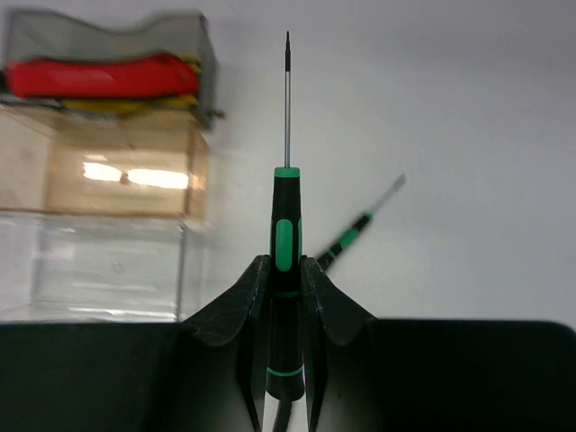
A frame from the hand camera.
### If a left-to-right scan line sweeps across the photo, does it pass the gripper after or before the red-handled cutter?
after

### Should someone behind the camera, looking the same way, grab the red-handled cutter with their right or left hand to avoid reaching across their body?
left

